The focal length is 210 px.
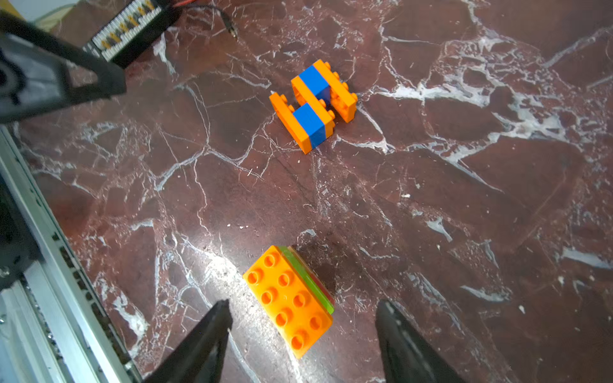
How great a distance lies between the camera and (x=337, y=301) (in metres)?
0.206

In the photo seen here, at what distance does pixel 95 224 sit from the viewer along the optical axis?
270mm

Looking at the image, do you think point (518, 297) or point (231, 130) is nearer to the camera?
point (518, 297)

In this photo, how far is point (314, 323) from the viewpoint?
142 mm

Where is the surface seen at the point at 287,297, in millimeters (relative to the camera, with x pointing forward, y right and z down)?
(149, -10, 70)

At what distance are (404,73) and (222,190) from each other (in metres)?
0.246

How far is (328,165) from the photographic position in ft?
0.781

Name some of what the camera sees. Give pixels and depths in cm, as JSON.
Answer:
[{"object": "marble table", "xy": [216, 265], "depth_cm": 23.3}]

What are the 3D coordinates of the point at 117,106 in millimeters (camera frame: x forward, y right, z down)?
(310, -264, -110)

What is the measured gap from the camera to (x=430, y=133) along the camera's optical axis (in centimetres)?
22.7

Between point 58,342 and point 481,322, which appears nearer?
point 481,322

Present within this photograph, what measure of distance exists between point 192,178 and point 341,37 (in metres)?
0.247

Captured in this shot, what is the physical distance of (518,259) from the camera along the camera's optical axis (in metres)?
0.190

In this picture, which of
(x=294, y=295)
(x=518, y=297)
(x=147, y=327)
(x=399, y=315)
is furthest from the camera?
(x=147, y=327)

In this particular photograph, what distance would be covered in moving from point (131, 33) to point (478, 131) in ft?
1.524

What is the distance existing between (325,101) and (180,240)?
22.2cm

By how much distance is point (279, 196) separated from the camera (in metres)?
0.239

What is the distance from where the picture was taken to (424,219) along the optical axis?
21.0cm
